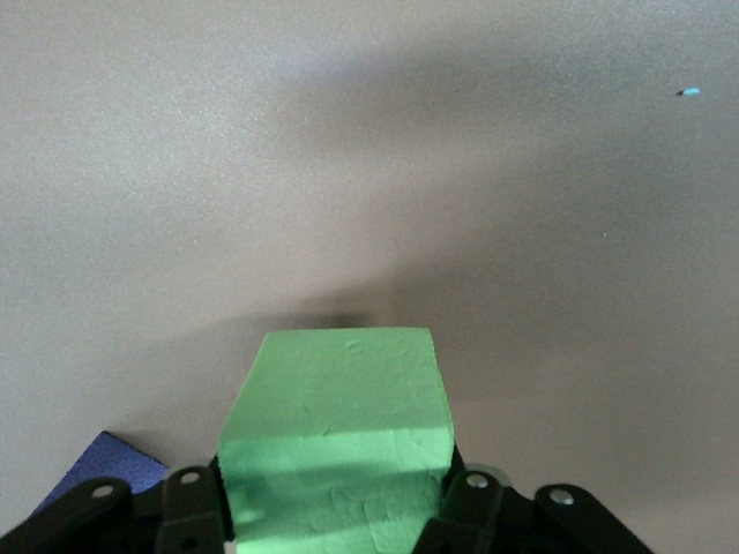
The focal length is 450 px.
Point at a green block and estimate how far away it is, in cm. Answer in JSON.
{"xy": [337, 443], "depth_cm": 11.1}
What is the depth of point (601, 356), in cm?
21.1
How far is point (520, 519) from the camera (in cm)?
10.6
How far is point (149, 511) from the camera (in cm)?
10.7
